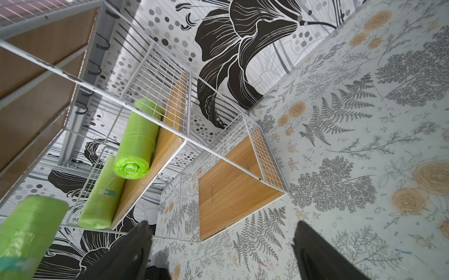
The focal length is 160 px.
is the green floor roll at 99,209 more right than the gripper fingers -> no
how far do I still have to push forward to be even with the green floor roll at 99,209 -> Still 0.144 metres.
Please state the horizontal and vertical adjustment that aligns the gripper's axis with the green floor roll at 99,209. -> You'd move 0.232 metres left and 0.151 metres down.
